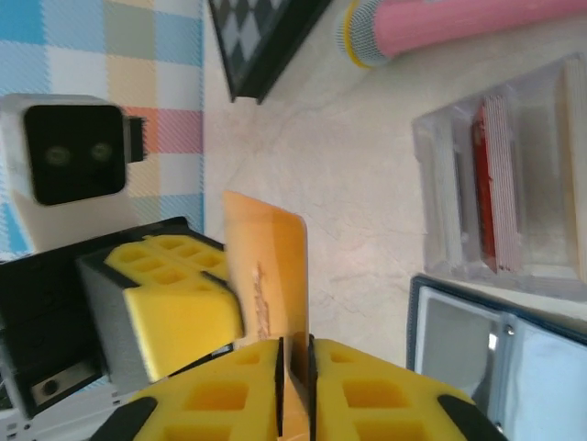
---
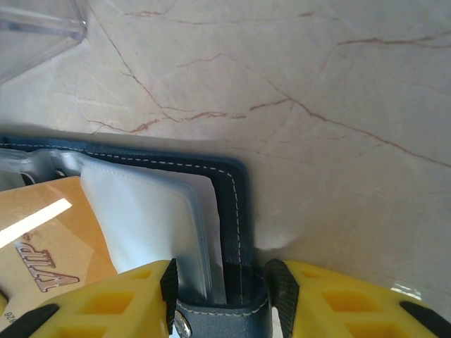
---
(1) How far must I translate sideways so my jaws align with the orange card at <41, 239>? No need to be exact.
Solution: Left: 7 cm.
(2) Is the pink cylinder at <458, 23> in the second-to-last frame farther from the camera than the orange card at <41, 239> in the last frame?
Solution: Yes.
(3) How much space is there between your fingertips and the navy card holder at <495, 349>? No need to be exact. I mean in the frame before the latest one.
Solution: About 20 cm.
